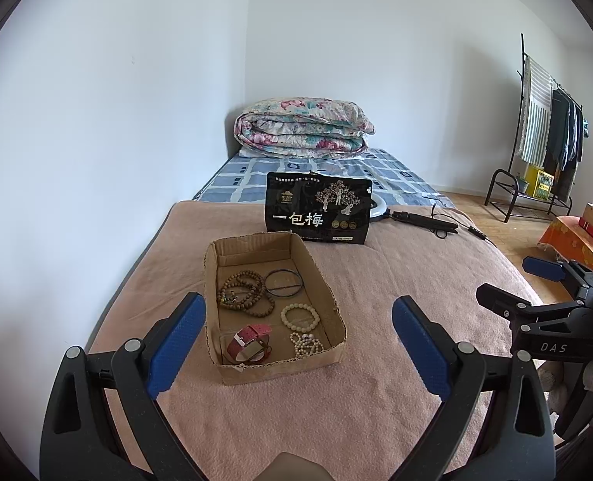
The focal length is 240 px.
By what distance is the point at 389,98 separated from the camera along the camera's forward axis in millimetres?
1431

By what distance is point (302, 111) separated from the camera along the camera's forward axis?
1.065 meters

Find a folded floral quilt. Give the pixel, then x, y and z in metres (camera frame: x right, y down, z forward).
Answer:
[303,128], at (0.037, -0.575, 1.140)

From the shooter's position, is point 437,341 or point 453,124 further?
point 453,124

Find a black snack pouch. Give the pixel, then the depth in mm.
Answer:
(319, 214), 527 mm

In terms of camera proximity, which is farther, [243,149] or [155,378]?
[243,149]

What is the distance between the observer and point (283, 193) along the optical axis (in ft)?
1.701

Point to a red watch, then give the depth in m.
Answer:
(249, 340), 0.262 m

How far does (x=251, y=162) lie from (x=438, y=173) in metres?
1.594

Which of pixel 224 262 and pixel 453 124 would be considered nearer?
pixel 224 262

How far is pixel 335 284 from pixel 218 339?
230 mm

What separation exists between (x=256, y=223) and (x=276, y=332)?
0.330m

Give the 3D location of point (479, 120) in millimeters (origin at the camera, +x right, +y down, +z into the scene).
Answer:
(1627, -1033, 1445)

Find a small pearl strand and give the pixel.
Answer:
(305, 343)

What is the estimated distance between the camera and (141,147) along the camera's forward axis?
436 mm

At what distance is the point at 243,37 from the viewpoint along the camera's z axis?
3.638ft

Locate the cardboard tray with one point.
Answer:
[237,367]

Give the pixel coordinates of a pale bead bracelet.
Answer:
[299,316]

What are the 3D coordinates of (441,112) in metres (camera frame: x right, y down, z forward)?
(1.170, -1.009, 1.460)

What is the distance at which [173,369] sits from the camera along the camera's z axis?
0.078 m

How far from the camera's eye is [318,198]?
0.518 m

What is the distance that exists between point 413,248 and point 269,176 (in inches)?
15.04

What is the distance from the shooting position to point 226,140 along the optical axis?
3.717 ft
